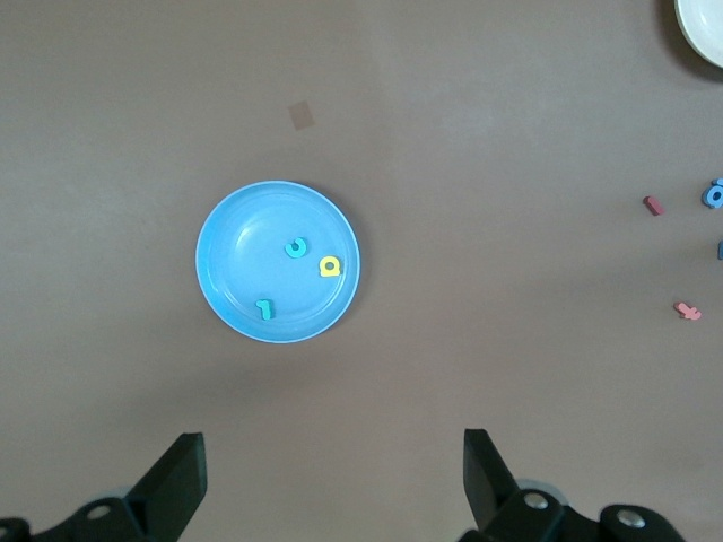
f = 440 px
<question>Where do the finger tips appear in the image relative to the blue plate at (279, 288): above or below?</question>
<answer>In the image, the finger tips are below the blue plate at (279, 288).</answer>
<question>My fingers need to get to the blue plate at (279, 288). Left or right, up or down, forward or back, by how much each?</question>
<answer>I can touch the blue plate with my fingertips by moving 9.8 centimeters to the left, 1.2 centimeters up and 39.3 centimeters forward.</answer>
